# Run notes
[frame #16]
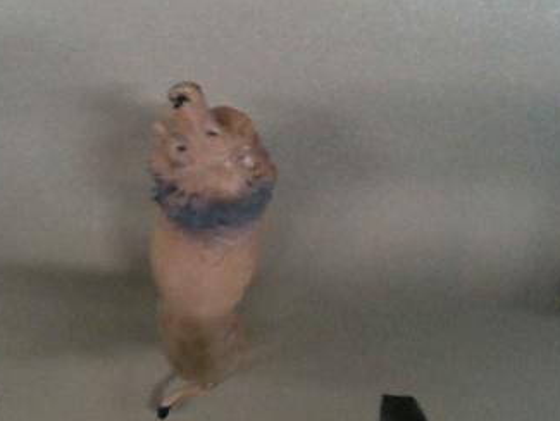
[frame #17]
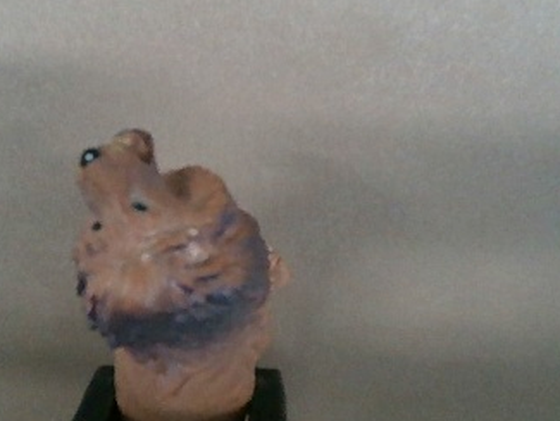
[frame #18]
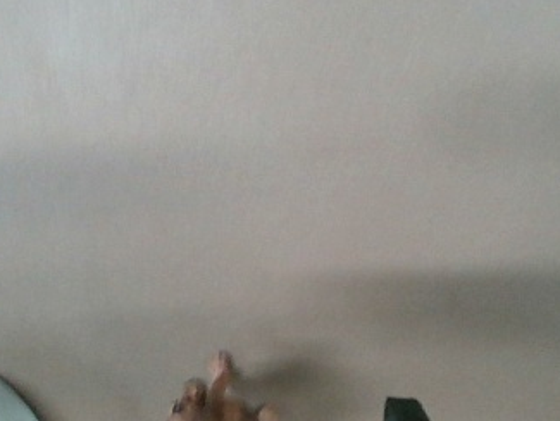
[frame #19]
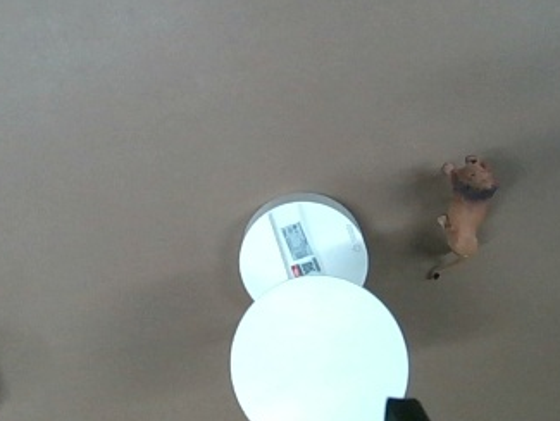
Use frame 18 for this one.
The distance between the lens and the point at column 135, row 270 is 29 centimetres.
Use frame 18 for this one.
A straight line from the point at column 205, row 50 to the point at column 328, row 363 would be 14 centimetres long.
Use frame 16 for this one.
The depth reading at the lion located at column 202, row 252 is 18 centimetres.
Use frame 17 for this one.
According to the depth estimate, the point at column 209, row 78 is 17 centimetres from the camera.
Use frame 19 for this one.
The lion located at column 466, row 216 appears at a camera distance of 59 centimetres.
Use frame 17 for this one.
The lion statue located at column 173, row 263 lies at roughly 10 centimetres from the camera.
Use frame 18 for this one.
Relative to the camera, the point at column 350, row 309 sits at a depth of 27 centimetres.
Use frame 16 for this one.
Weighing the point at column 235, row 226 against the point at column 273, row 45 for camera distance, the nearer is the point at column 235, row 226.
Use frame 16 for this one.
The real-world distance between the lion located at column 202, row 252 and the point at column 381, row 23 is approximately 10 centimetres.
